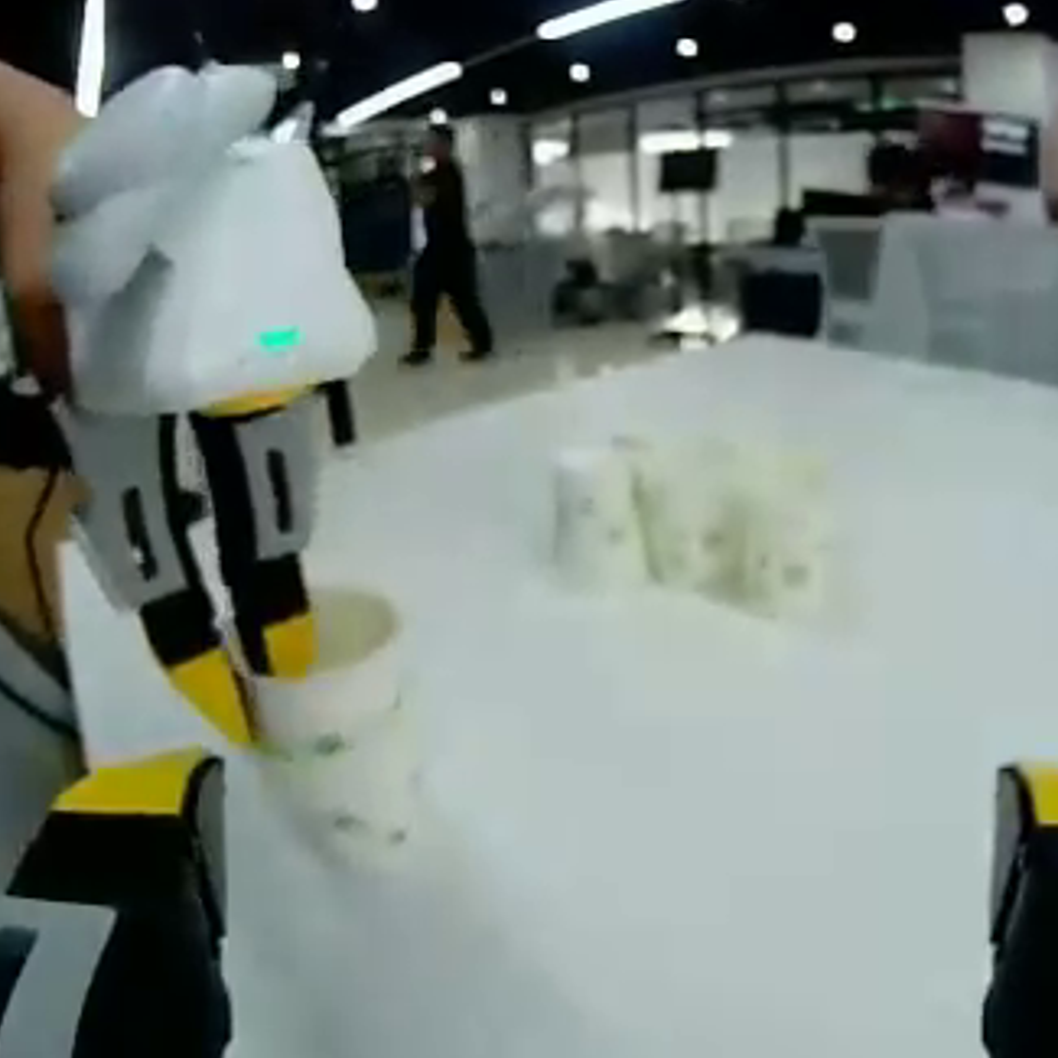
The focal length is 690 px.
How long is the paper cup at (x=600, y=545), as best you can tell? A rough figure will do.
9 cm

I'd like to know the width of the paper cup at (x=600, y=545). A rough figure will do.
5 cm

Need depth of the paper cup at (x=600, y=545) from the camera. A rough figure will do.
45 cm

